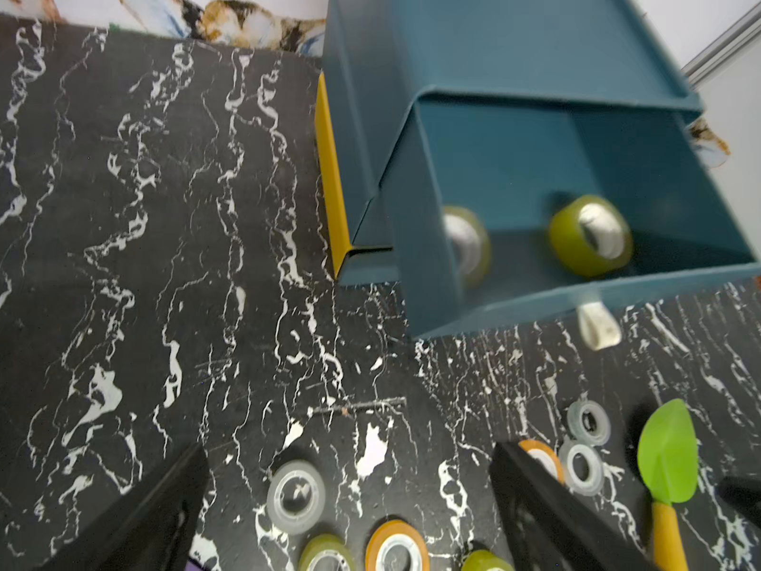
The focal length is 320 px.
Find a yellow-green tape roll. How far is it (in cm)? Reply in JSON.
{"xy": [588, 231], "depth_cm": 22.5}
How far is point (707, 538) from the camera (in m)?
0.332
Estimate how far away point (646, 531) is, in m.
0.321
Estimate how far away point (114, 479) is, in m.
0.247
